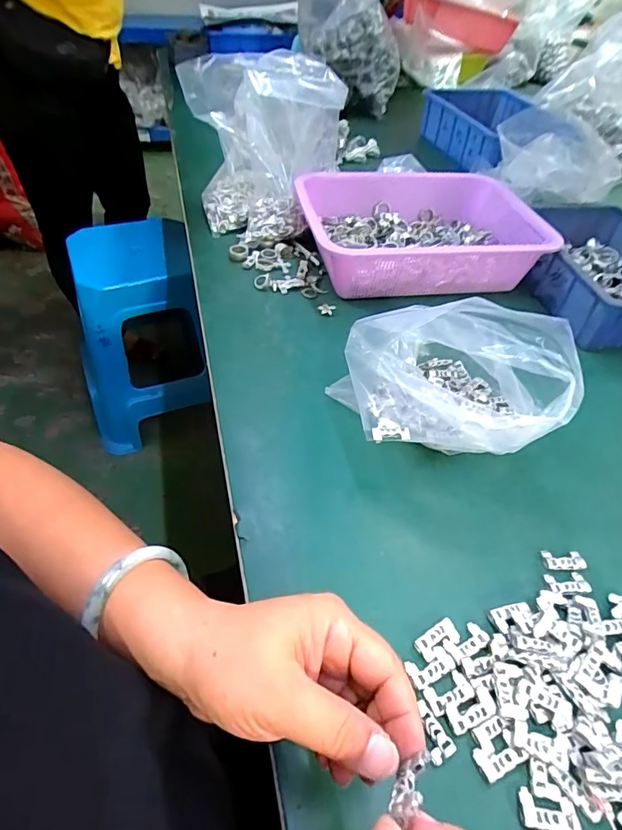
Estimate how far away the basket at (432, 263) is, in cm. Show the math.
Edges: (316, 246), (559, 234)
True size ≈ 32.7 cm
Apparent size = √((559 - 316)² + (246 - 234)²) = 243 px
Focal length ≈ 470 px
Distance from the camera = focal length · true size / apparent size = 470 · 32.7 / 243 = 63.2 cm
